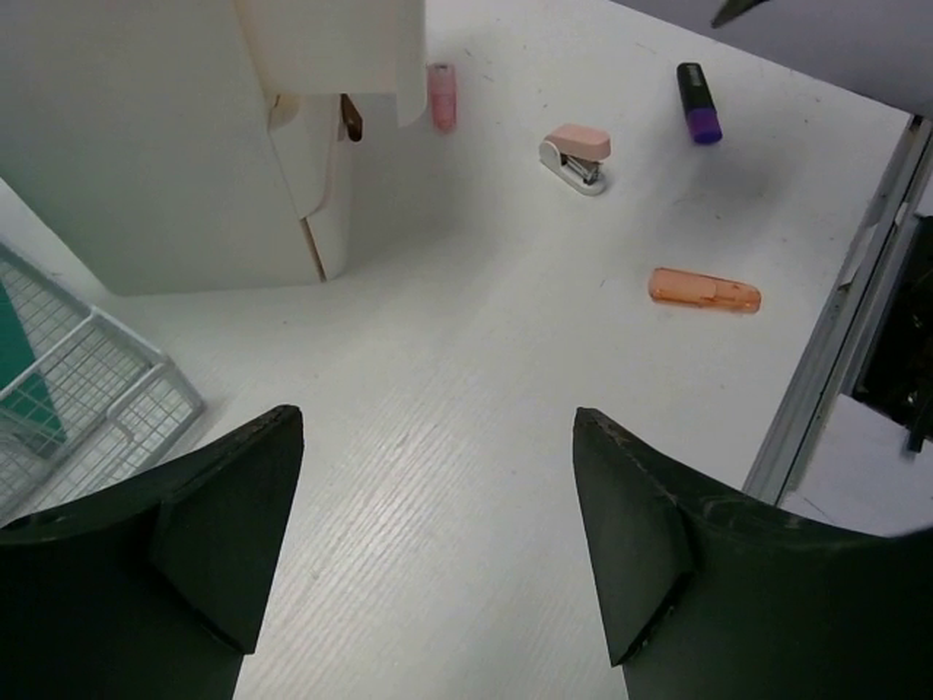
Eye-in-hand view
Input: Should the camera swing left or right to bring the white drawer box at pixel (174,148) toward the centre of the view?
Output: left
Input: Which way should the gripper drift, left or right, to steer clear of the orange tube at pixel (704,288)?
Output: left
Input: Which edge of the image, left or right, is the gripper closer to than the small pink stapler at pixel (576,156) is?
Output: left
